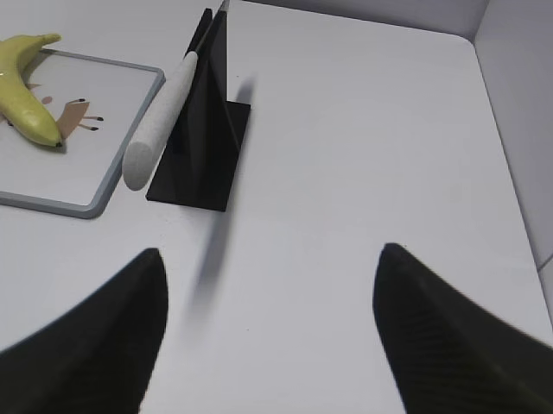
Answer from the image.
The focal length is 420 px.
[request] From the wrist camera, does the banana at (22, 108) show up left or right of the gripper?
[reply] Left.
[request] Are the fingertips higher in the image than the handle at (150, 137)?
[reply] No.
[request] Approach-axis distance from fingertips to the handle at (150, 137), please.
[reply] Roughly 15.4 cm.
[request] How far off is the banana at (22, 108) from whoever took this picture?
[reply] Roughly 42.0 cm.
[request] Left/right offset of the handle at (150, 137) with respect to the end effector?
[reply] Left 7.3 cm.
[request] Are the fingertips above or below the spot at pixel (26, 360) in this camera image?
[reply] Above.
